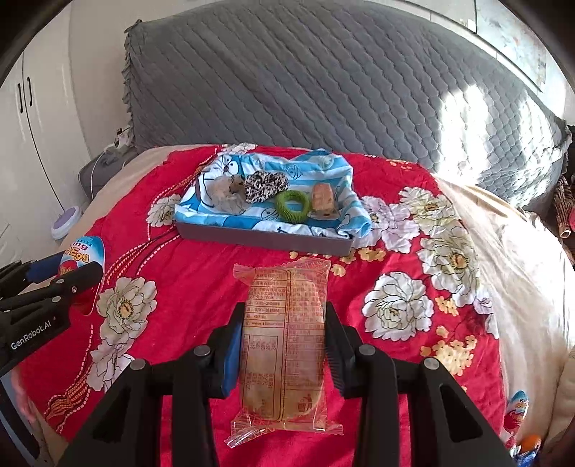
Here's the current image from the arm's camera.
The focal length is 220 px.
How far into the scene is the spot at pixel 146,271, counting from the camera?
0.312 m
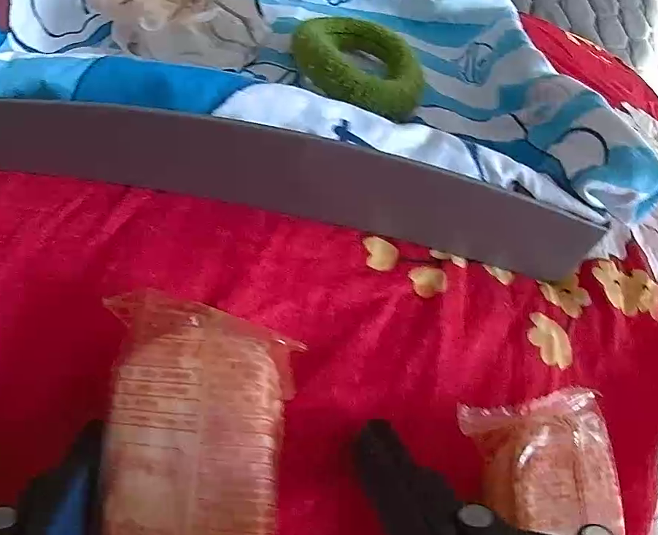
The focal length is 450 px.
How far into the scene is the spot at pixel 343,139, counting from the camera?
0.138 m
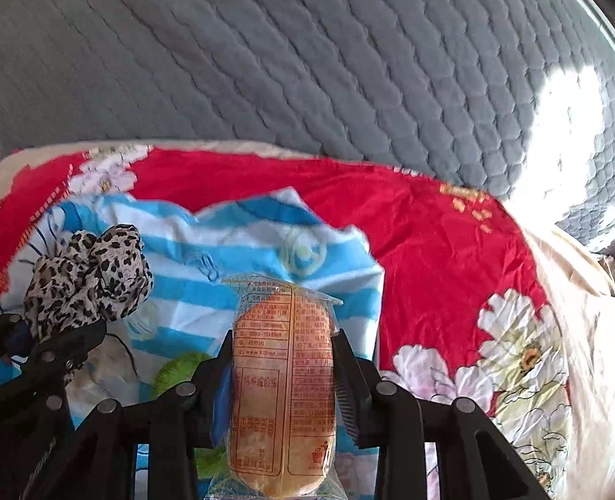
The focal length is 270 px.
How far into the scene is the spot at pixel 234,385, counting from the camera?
0.090 m
